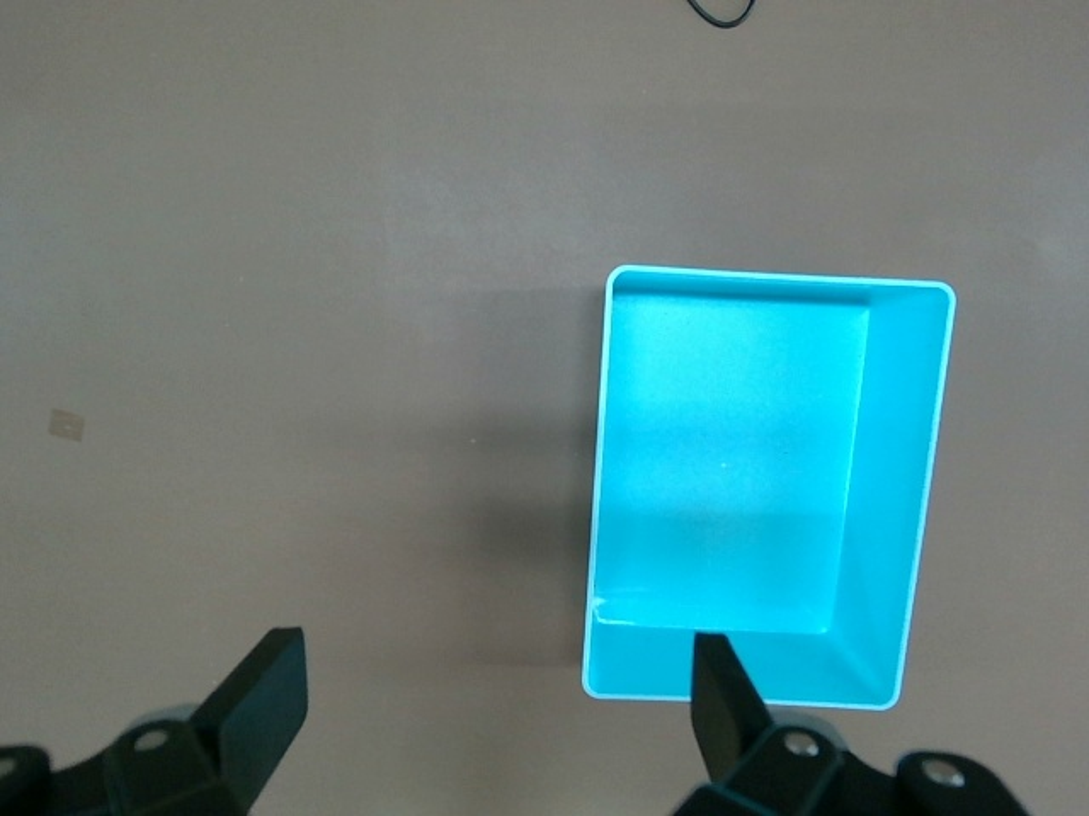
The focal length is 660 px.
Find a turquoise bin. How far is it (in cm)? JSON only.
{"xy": [769, 412], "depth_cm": 55.6}
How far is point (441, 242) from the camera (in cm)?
53.9
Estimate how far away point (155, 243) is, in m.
0.541
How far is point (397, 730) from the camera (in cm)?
60.0
